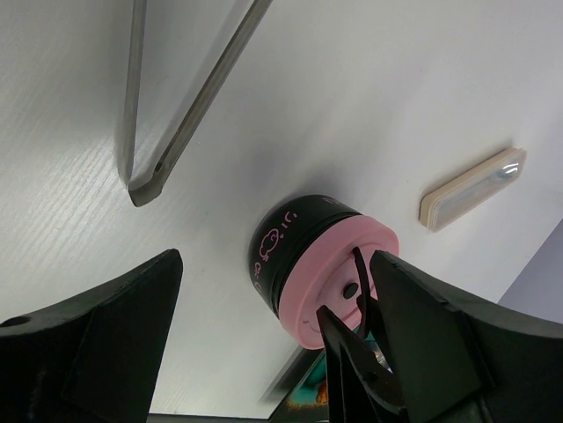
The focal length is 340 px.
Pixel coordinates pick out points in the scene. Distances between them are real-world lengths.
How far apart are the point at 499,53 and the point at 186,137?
0.38m

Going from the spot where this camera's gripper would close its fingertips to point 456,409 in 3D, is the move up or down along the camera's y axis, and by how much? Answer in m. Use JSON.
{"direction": "down", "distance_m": 0.027}

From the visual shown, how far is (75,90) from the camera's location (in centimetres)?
19.1

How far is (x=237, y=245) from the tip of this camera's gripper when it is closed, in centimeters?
15.8

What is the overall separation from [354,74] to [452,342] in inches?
10.19

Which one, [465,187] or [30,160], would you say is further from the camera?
[465,187]

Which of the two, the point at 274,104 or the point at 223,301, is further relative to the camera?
the point at 223,301

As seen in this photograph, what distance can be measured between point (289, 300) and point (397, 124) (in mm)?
211

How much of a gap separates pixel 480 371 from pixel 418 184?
37.1 centimetres

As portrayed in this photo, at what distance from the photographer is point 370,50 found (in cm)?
29.1

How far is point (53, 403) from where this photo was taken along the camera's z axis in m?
0.07

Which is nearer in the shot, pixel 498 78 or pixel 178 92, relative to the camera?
pixel 178 92

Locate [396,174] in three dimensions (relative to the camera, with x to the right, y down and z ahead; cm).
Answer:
(12.7, -4.5, 38.2)

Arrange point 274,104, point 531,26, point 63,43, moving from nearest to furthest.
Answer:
1. point 63,43
2. point 274,104
3. point 531,26

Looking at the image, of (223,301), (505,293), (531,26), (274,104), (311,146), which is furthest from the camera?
(505,293)

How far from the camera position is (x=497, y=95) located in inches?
16.78

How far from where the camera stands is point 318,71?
271 millimetres

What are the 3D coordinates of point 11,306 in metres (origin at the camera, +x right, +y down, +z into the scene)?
(-0.177, 0.060, 0.221)

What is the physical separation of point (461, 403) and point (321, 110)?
24.9 cm

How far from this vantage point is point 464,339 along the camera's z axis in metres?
0.08

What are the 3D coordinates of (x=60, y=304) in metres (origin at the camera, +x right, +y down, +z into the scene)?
(-0.058, 0.023, 0.089)

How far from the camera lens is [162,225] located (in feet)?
0.84

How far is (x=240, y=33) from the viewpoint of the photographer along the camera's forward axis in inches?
8.87

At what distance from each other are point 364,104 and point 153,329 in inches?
10.59

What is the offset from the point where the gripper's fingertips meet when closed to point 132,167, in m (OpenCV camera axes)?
(-0.097, -0.050, 0.076)

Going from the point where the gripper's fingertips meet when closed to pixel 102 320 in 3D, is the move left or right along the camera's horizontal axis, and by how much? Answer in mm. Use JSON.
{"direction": "left", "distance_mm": 42}

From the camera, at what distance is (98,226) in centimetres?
23.0
